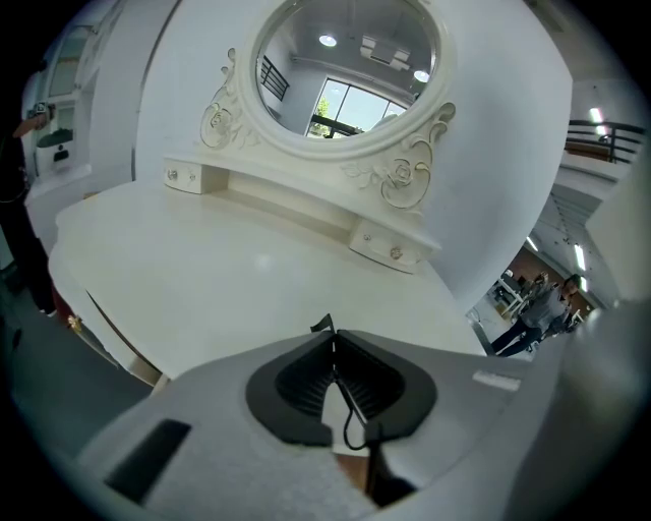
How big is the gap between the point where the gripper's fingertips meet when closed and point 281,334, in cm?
6.2

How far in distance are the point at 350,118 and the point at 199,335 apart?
1.600 ft

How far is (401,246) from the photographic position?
0.292m

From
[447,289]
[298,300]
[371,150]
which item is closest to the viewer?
[298,300]

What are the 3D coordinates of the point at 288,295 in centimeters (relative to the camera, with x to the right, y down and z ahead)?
(-4.7, 4.4, 17.7)

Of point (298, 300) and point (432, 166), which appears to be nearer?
point (298, 300)

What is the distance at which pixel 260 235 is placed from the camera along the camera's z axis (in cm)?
25.7

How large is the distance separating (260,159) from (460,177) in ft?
1.779

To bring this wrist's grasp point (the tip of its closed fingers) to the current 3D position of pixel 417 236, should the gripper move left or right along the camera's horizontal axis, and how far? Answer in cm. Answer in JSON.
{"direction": "right", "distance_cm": 17.1}

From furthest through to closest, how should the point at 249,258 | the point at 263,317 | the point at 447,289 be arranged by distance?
the point at 447,289 → the point at 249,258 → the point at 263,317

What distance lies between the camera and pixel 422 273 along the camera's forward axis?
1.217ft

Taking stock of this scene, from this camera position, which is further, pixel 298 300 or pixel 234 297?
pixel 298 300

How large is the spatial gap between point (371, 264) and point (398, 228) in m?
0.089

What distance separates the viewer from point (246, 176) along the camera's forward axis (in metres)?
0.363

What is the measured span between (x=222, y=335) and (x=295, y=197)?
0.352 m

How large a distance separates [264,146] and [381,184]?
12.24 inches

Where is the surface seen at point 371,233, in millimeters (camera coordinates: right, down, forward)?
(87, -51, 295)

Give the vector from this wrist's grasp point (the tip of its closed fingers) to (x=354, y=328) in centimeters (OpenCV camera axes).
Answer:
(2.3, 2.8, 5.9)

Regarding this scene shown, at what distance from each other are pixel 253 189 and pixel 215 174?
0.363ft

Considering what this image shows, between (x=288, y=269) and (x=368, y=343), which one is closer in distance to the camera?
(x=368, y=343)

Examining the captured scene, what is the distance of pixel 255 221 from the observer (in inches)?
11.42

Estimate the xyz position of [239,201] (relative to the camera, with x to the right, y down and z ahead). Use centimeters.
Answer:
(-22.0, -14.2, 33.8)

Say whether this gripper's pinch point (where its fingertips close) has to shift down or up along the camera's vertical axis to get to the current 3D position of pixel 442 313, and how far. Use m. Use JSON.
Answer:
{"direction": "down", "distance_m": 0.055}

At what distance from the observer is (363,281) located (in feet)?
0.828

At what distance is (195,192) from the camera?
290 millimetres

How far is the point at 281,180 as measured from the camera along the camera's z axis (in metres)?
0.270

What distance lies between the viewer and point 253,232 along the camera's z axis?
0.841 ft
